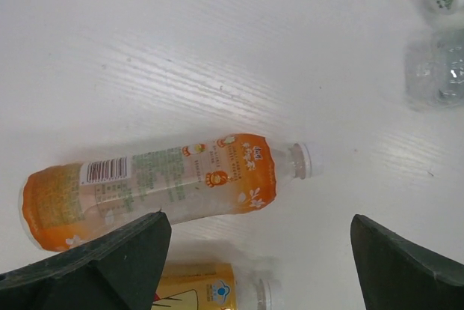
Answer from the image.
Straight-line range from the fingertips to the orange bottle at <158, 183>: 10.9 cm.
